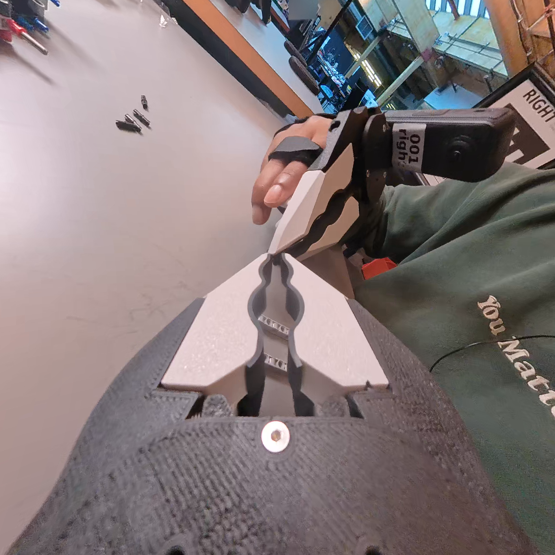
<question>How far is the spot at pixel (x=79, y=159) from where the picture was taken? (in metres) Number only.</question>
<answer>0.170</answer>
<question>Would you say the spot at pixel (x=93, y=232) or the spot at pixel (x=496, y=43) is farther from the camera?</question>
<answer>spot at pixel (x=496, y=43)</answer>
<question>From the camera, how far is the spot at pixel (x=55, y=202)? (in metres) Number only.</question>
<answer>0.145</answer>
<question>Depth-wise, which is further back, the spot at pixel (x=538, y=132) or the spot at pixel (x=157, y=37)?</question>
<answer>spot at pixel (x=538, y=132)</answer>
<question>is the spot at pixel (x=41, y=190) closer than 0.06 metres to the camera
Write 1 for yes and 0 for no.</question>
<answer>0</answer>
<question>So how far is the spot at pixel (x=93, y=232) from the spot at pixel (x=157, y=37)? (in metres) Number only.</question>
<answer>0.407</answer>
